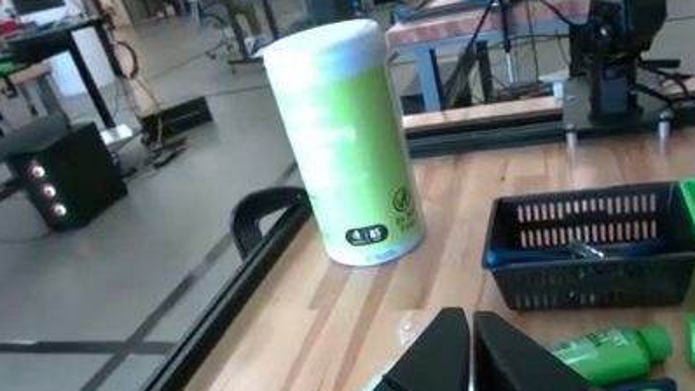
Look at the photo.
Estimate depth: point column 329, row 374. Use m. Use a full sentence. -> Point column 329, row 374 has a depth from the camera of 0.430 m.
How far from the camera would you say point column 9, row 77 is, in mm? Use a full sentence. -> Point column 9, row 77 has a depth from the camera of 3512 mm.
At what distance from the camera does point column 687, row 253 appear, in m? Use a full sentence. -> The range from the camera to point column 687, row 253 is 0.351 m.
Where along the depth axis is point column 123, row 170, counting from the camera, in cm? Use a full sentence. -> Measured from the camera, point column 123, row 170 is 430.4 cm away.
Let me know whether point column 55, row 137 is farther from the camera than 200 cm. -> Yes
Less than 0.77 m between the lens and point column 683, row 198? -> Yes
